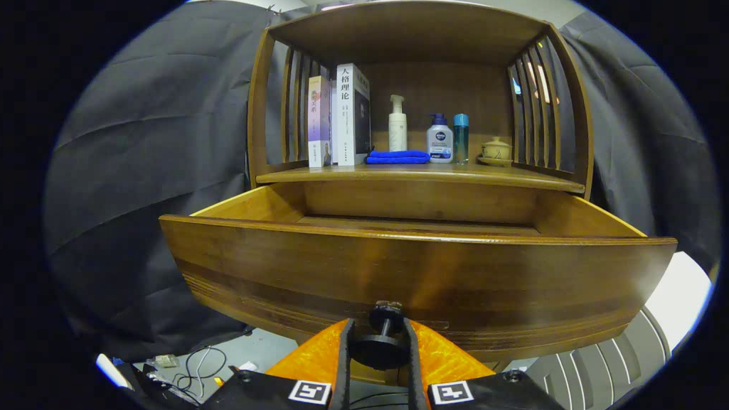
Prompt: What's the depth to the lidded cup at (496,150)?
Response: Approximately 48.6 cm.

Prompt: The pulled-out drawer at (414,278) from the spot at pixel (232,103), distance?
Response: Around 111.5 cm.

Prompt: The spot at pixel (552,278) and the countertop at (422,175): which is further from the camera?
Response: The countertop at (422,175) is further away.

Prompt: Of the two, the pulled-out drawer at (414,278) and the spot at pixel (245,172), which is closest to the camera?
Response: The closer one is the pulled-out drawer at (414,278).

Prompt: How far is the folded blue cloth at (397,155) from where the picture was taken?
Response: Its depth is about 49.3 cm.

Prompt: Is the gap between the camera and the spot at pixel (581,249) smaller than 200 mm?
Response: yes

